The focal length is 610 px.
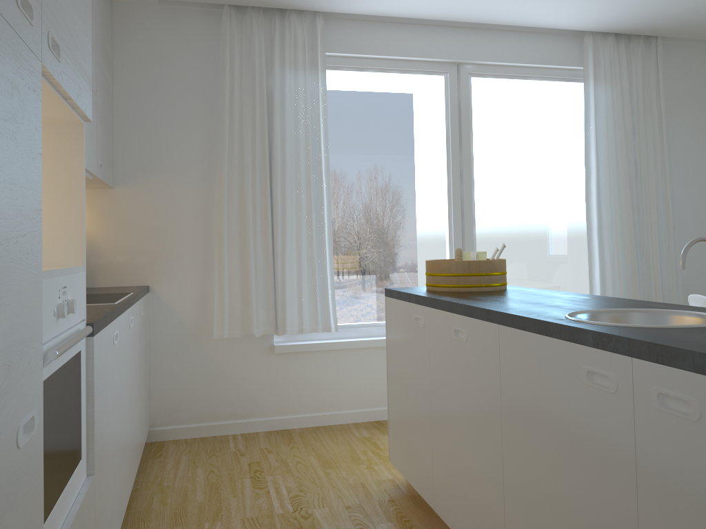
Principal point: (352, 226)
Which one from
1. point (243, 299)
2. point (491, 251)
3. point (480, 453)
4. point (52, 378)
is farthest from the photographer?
point (491, 251)

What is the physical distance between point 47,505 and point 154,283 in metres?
2.51

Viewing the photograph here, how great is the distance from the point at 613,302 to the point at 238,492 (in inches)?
76.5

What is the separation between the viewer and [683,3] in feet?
13.1

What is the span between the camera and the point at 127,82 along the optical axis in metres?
3.77

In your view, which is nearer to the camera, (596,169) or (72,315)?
(72,315)

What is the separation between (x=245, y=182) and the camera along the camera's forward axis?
3.84 metres

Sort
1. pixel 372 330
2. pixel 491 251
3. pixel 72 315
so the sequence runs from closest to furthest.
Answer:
pixel 72 315 → pixel 372 330 → pixel 491 251

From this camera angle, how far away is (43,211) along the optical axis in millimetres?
1773

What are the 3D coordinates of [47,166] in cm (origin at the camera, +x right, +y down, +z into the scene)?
(-89, -17, 178)

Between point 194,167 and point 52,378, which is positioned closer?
point 52,378

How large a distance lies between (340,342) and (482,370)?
6.77 feet

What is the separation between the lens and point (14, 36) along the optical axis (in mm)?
1066

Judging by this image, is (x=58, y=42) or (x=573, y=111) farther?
(x=573, y=111)

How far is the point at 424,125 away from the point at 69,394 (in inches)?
127

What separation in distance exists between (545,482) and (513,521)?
0.25 meters

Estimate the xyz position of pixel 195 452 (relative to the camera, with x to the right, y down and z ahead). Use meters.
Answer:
(-0.91, 1.30, 3.51)

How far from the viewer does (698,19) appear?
4.29 meters

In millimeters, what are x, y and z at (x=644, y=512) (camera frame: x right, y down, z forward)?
(607, 595, 1268)

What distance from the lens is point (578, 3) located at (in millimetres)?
3953

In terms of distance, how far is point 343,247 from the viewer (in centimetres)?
415

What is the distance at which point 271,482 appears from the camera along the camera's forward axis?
3.03 m

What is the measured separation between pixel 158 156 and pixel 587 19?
3.05 metres
